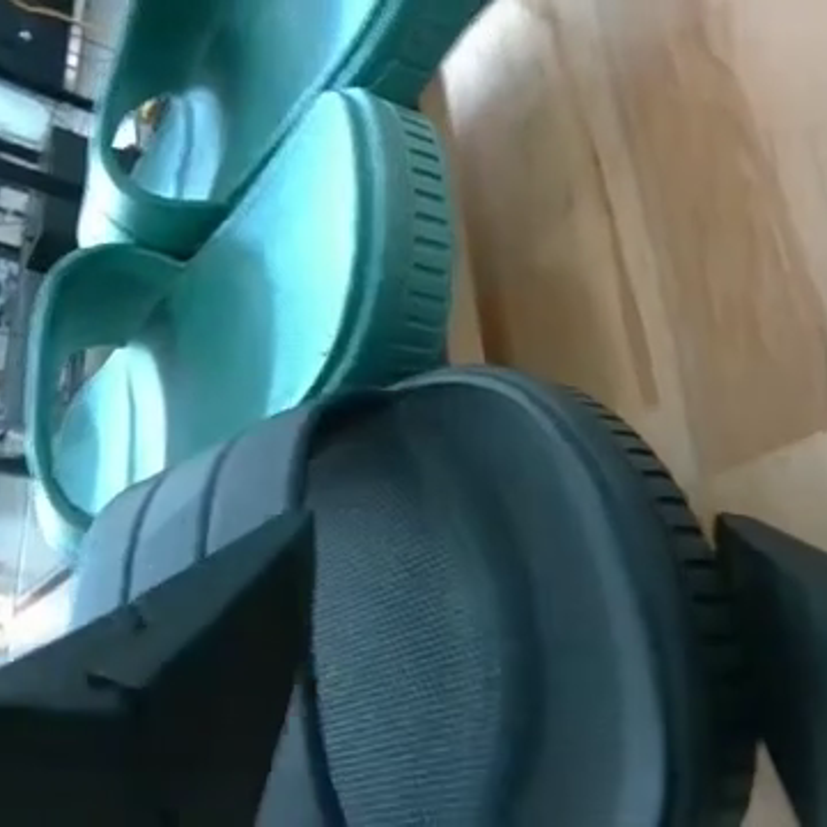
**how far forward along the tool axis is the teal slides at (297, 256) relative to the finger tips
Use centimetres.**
8 centimetres

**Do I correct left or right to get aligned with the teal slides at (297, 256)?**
left

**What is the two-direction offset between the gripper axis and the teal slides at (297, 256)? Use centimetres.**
left 5 centimetres and up 3 centimetres

